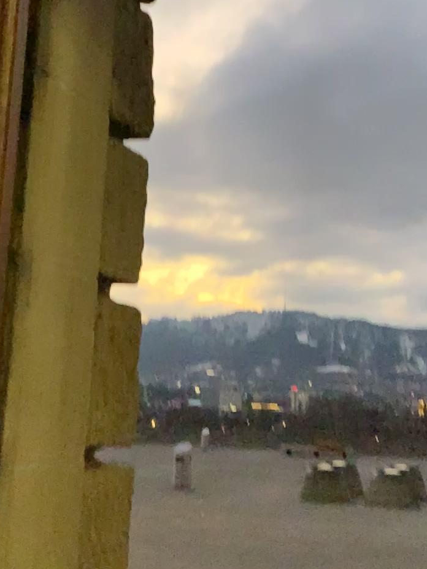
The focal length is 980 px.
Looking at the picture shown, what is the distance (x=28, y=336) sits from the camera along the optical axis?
2.54 m

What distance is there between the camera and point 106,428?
3056 mm

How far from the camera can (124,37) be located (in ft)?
10.4

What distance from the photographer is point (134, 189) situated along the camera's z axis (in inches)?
129

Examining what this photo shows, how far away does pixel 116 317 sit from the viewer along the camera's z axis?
314cm

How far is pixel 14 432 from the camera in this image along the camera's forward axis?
8.19 feet

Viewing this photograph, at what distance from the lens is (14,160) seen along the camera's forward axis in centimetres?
246

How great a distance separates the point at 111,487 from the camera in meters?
3.10
